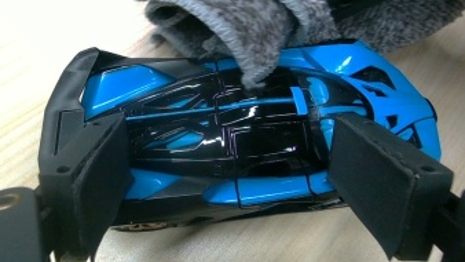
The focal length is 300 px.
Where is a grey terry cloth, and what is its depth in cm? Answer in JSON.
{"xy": [234, 7], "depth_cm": 10.2}
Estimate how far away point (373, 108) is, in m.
0.107
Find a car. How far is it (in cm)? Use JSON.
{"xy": [230, 145], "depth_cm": 9.9}
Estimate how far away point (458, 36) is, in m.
0.164
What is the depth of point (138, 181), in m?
0.094
